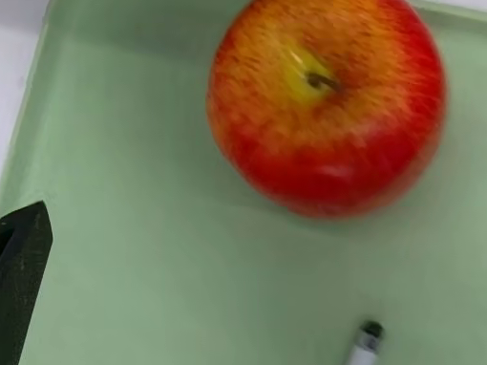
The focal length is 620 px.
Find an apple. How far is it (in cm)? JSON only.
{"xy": [326, 104], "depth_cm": 18.9}
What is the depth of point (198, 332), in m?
0.269
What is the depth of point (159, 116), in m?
0.282
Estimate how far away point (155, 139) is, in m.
0.282
